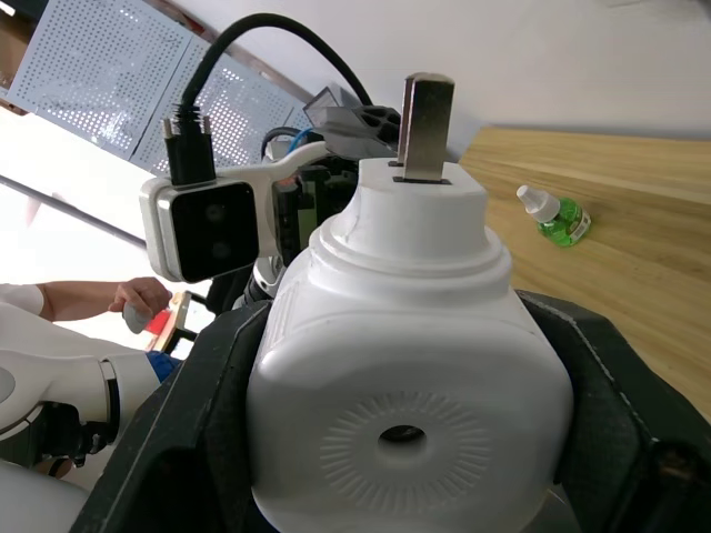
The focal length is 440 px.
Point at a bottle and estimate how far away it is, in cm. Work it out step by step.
Location: (563, 221)
Edges: (539, 230), (561, 197)
Span in pixels = √((561 − 539)² + (230 − 197)²) = 40 px
Physical span ≈ 3.8 cm
Distance from the camera = focal length × physical span ÷ span in pixels = 440 × 3.8 ÷ 40 = 41.8 cm
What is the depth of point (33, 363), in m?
0.29
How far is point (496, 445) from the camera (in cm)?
7.2
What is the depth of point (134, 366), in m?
0.34
